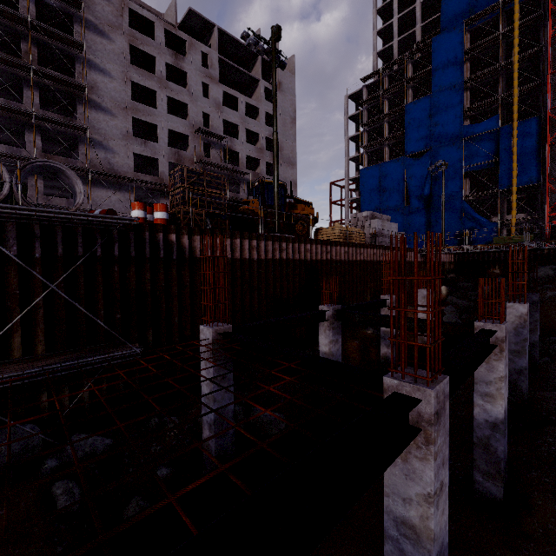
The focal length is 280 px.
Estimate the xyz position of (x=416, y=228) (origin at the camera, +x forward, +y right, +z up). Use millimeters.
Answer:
(43812, 21838, 7873)

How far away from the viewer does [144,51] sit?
1273 inches

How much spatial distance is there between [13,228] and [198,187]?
6592 mm

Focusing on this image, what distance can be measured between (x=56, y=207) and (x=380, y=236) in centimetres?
2969

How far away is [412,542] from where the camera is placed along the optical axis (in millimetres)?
3469

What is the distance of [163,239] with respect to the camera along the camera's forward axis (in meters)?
10.5

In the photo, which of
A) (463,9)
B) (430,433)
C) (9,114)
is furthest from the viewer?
(463,9)

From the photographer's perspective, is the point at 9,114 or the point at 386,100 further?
the point at 386,100

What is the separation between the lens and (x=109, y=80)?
2983 cm

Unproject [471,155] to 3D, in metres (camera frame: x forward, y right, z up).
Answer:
(38.66, 26.88, 17.09)

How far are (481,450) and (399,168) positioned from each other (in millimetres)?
46698

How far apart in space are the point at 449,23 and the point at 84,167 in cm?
5593

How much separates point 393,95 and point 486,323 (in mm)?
54214

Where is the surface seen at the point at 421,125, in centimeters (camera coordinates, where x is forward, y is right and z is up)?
(4272, 2209, 2343)

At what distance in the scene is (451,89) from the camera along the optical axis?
39.7m

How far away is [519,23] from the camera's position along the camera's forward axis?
34.3 m

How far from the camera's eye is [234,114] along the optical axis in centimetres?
4084

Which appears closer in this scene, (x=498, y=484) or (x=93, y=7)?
(x=498, y=484)

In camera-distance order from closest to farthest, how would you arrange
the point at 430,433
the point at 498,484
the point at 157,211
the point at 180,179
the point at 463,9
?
the point at 430,433 < the point at 498,484 < the point at 157,211 < the point at 180,179 < the point at 463,9

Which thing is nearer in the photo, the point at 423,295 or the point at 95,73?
the point at 423,295

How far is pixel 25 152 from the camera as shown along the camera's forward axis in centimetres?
2536

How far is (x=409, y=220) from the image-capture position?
44.5 m

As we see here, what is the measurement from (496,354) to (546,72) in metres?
47.1
